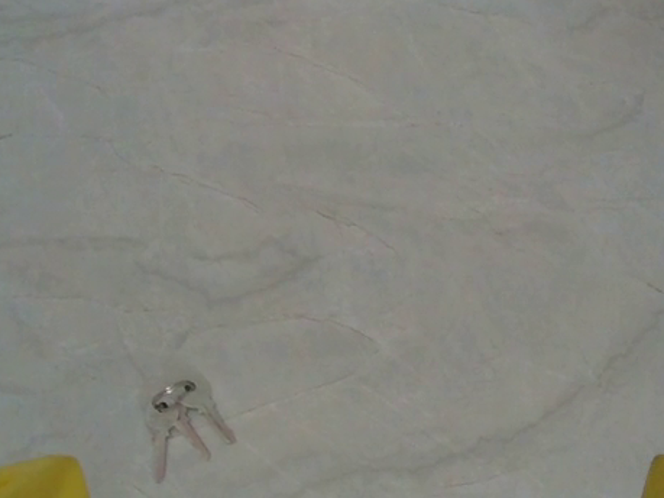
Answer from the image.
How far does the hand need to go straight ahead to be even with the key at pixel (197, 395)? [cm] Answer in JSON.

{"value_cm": 15.9}

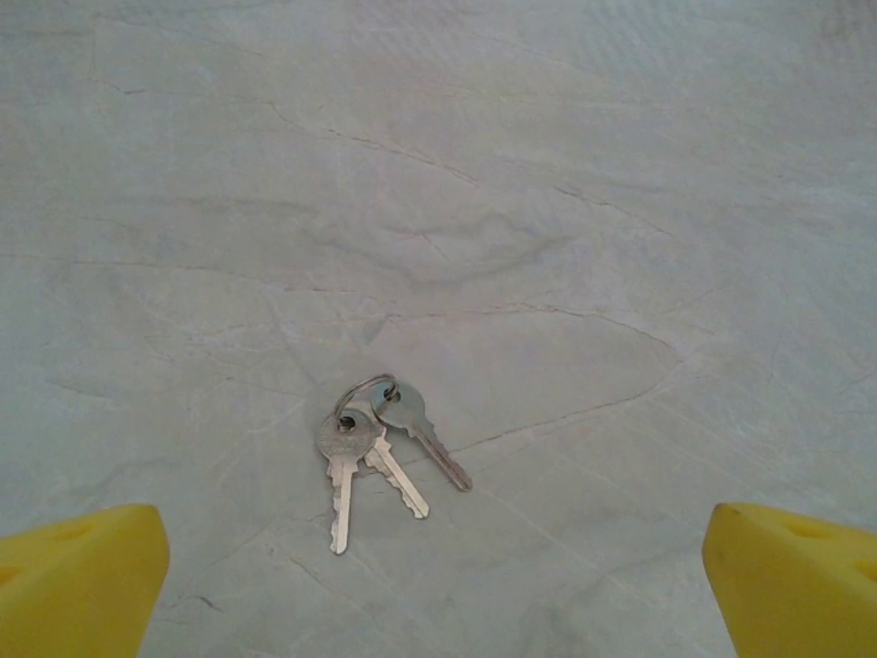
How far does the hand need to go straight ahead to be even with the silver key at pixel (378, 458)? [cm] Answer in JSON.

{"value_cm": 5.3}

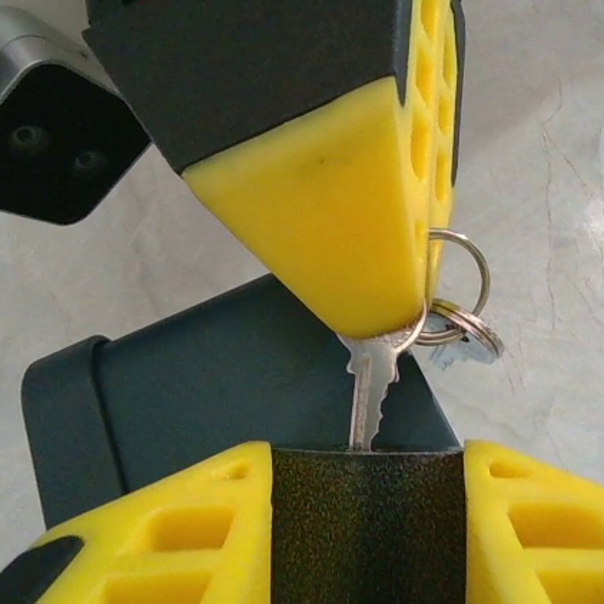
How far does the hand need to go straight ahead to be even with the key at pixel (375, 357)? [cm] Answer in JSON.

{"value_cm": 1.1}

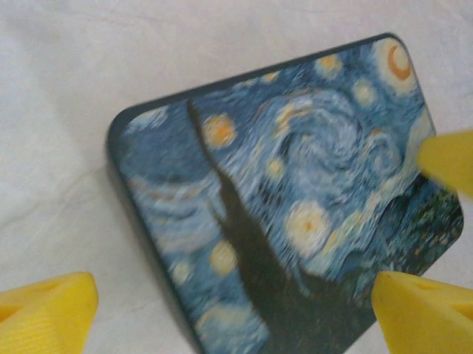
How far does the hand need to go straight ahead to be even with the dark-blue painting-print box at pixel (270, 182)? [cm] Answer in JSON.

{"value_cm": 3.5}

